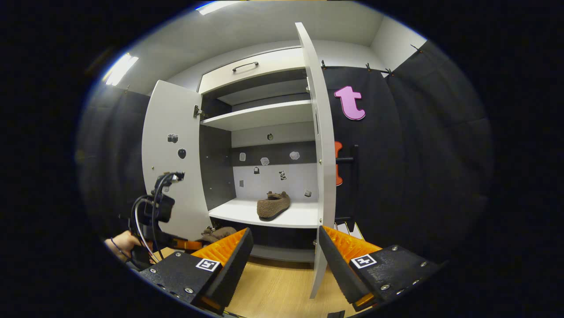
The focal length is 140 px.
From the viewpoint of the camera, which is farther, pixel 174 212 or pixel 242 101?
pixel 242 101

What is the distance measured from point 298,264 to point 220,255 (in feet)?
2.219

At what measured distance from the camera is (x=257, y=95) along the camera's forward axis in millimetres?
683

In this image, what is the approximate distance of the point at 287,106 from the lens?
1.535ft

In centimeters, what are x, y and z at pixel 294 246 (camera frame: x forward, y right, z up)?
(55.2, 5.4, -44.7)

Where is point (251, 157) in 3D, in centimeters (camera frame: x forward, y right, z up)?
(79.9, -18.0, 3.0)

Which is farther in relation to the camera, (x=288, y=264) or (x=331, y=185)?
(x=288, y=264)

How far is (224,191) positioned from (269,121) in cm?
48.4

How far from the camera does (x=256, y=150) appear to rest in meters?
0.791

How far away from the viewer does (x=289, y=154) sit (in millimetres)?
744

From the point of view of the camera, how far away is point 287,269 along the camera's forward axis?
1.617ft

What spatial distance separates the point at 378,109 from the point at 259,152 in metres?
0.895

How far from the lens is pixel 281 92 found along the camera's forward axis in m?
0.662

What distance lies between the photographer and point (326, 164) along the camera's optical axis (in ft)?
0.532

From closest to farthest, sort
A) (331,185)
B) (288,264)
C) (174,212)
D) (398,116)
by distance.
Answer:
(331,185) < (174,212) < (288,264) < (398,116)

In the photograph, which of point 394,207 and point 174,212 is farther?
point 394,207

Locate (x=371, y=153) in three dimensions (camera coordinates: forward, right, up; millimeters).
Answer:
(800, 587, 65)

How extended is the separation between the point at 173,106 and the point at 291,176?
67.4cm

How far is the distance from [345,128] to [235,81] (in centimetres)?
72.3

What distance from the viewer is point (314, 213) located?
518mm

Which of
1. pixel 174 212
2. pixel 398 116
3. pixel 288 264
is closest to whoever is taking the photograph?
pixel 174 212

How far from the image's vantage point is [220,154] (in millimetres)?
709

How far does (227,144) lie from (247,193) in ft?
1.158
